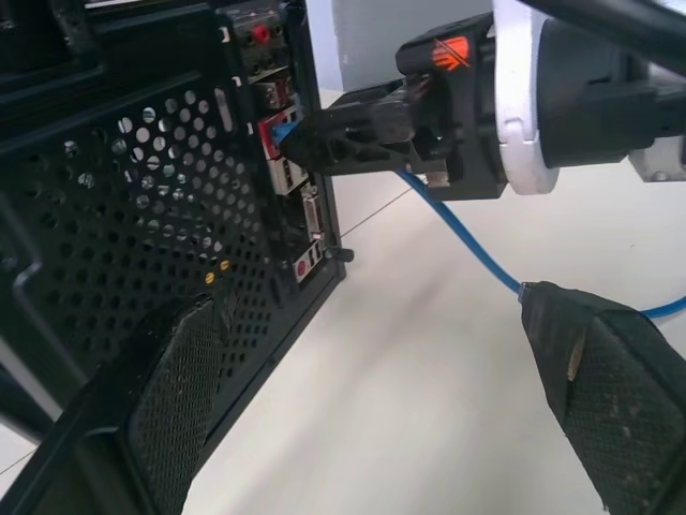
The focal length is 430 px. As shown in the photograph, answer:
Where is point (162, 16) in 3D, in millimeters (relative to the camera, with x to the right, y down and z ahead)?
(-65, -88, 150)

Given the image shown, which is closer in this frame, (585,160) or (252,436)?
(585,160)

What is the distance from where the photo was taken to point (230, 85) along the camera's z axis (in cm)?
18.3

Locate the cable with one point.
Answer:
(461,230)

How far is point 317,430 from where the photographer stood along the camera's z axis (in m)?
0.214

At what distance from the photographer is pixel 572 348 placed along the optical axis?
0.254 feet

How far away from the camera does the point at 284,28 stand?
207mm

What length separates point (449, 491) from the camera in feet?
0.589

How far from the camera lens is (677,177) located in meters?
0.130

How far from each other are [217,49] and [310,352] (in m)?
0.171

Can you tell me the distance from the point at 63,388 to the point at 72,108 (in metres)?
0.089

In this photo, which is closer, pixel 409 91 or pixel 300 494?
pixel 409 91

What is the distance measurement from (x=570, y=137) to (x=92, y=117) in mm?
149

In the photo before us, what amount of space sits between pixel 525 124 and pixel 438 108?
0.031 metres

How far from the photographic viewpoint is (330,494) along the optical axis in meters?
0.187

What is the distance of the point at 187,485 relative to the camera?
73 millimetres

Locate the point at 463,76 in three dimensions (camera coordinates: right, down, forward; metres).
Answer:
(0.039, -0.059, 0.135)
